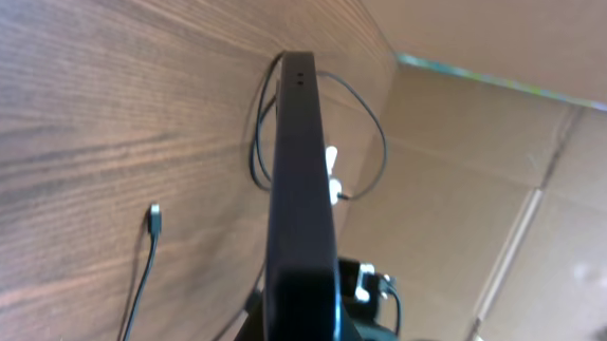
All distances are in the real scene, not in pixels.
Input: From point (x=22, y=105), how far is point (x=313, y=263)? Answer in a sentence.
Output: Between point (x=22, y=105) and point (x=313, y=263), the distance is 0.230 m.
Input: From the camera, how far is point (x=142, y=4)? Answer in a sentence.
Output: Along the camera's viewing axis, point (x=142, y=4) is 0.252 m out.
Input: What's the depth to point (x=22, y=105)? Answer in a sentence.
Output: From where the picture was taken, point (x=22, y=105) is about 0.206 m away.
Input: Out of point (x=447, y=308) and point (x=313, y=263), which one is the farther away? Answer in a sentence.
Output: Of point (x=447, y=308) and point (x=313, y=263), the more remote from the camera is point (x=447, y=308).
Input: Point (x=517, y=65) vs point (x=19, y=333): is the first one farther from the camera? Return a boolean.
Output: true
